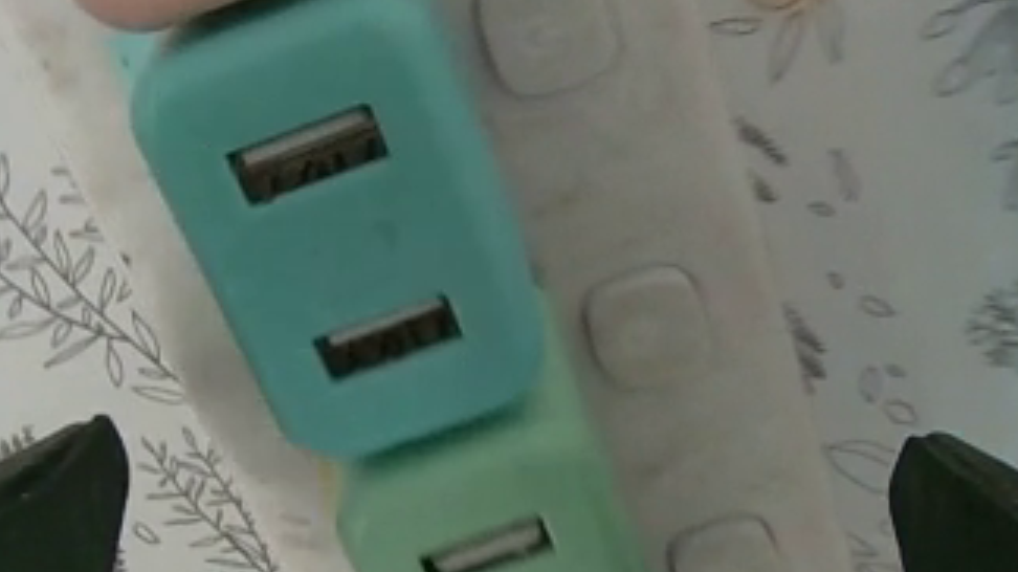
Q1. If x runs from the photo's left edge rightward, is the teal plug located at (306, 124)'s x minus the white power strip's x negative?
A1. Yes

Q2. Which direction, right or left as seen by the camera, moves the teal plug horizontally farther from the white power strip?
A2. Left

